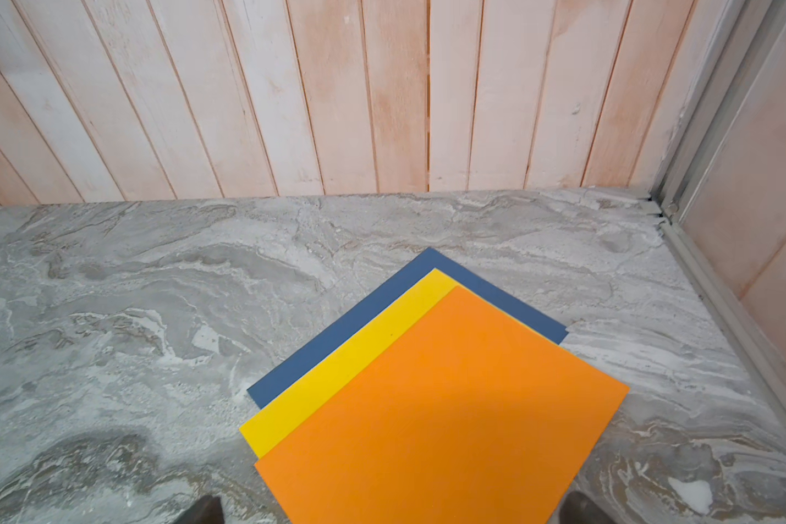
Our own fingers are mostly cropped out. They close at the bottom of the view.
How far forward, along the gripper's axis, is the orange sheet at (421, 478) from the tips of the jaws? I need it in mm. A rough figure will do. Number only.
100

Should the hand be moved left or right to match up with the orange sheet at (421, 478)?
right

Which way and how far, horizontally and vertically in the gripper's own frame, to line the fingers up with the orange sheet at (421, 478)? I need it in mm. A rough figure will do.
right by 15; down by 106

